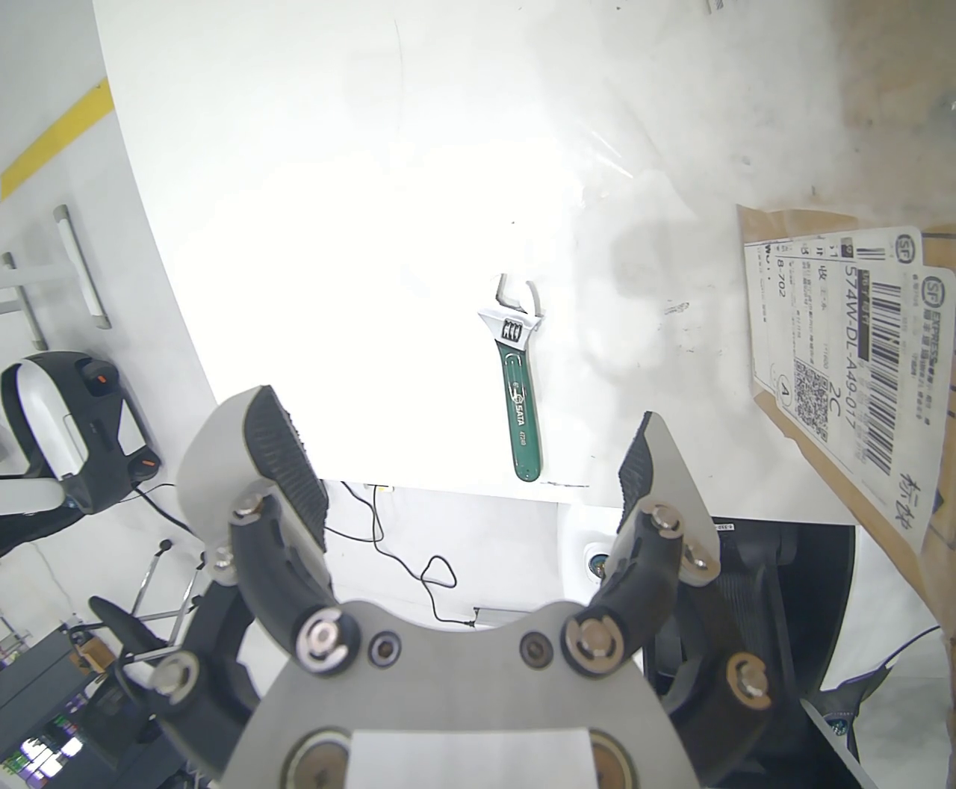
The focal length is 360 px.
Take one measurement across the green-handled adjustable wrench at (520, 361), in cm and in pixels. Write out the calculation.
Physical size ≈ 12.5 cm
Edges: (501, 274), (539, 443)
Size in the image = √((539 - 501)² + (443 - 274)²) = 173 px
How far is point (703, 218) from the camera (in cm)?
18.6
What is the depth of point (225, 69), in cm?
23.2
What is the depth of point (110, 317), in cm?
135.3
